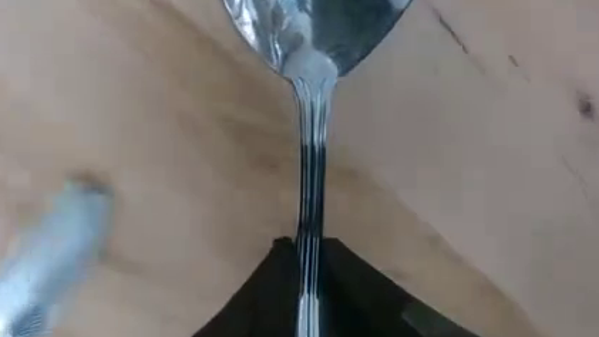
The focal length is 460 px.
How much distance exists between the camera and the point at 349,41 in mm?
98

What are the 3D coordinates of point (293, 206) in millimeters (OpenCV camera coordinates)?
(-2, 10, 124)

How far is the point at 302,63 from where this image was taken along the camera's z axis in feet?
0.324

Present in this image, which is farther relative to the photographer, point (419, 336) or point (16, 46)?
point (16, 46)

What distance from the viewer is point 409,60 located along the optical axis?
11.5cm

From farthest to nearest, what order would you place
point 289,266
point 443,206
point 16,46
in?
point 443,206, point 16,46, point 289,266

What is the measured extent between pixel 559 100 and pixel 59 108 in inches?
4.96

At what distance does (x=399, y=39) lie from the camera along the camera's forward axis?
11.3 centimetres

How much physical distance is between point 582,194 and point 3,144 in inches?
6.06

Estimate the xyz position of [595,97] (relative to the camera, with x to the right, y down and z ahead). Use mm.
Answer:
(74, -18, 121)

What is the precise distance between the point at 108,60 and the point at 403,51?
7.2 centimetres

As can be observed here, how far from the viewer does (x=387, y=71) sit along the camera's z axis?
115 millimetres

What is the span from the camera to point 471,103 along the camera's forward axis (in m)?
0.119

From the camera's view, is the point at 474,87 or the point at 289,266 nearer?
the point at 289,266

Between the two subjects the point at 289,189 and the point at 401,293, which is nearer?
the point at 401,293

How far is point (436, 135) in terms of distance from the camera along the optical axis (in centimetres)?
12.1

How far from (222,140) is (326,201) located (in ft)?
0.105

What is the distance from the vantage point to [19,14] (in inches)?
4.12

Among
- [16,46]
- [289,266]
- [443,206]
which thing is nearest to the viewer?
[289,266]

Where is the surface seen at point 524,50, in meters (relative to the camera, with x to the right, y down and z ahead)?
(0.054, -0.028, 0.116)

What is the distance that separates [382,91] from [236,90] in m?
0.036

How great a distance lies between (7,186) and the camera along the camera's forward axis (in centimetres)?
11.7

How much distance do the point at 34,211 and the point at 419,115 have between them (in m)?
0.105
